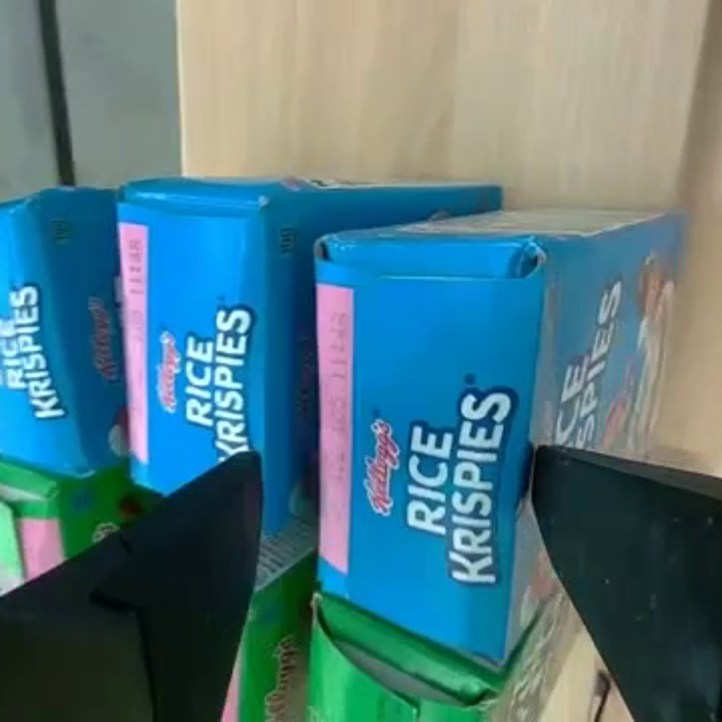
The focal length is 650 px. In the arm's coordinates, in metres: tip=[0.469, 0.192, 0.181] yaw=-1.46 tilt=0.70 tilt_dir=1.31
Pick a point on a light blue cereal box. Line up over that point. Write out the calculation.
Light blue cereal box: at (492, 442)
Where the gripper would land: (401, 477)
Error right in the image ≈ 0.015 m
Error up in the image ≈ 0.008 m
Image right, in the arm's axes = (cos(yaw), sin(yaw)) = (cos(-1.46), sin(-1.46)) = (0.111, -0.994)
Image up, in the arm's axes = (-sin(yaw), cos(yaw)) = (0.994, 0.111)
Move = error right × image right + error up × image up = 0.015 × (0.111, -0.994) + 0.008 × (0.994, 0.111) = (0.010, -0.014) m
New position = tip + move = (0.469, 0.192) + (0.010, -0.014) = (0.479, 0.178) m
Length of the move = √(0.010² + (-0.014)²) = 0.017 m
Lined up already (within 0.02 m)? 0.017 < 0.02, so yes
